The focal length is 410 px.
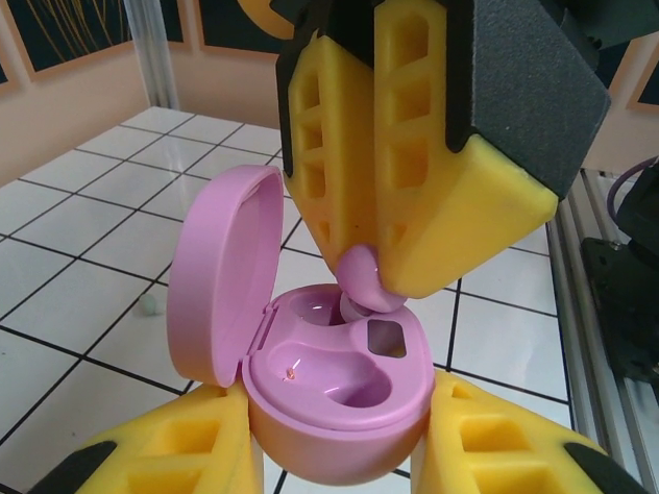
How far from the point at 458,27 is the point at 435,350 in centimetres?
33.7

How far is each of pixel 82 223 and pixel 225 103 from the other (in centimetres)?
40.1

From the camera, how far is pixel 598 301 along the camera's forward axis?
42.4 centimetres

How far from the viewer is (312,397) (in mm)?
73

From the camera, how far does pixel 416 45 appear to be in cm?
8.6

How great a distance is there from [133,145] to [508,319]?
59.5cm

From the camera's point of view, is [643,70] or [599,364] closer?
[599,364]

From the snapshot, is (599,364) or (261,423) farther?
(599,364)

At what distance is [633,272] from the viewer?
395 mm

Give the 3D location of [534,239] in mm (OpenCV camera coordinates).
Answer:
(254, -10, 511)

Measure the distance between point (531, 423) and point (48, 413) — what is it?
36.1cm

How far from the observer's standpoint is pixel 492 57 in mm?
72

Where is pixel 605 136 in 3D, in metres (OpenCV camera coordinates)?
(0.421, -0.170, 0.628)

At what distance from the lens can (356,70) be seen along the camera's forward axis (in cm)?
10.5

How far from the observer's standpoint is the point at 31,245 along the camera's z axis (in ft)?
1.500

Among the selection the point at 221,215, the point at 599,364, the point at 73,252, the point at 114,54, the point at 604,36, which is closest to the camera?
the point at 221,215

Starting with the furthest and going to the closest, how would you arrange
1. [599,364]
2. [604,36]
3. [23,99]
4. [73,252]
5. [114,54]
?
[114,54], [23,99], [73,252], [599,364], [604,36]

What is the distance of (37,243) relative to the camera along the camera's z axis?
46.1 centimetres

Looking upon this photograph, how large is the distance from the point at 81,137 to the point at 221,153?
0.239m

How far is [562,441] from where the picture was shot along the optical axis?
63 mm

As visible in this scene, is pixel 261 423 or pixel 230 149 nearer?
pixel 261 423

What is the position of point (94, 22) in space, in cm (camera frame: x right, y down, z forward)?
(-37.4, -35.7, 64.7)

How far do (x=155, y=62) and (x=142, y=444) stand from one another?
2.780 feet
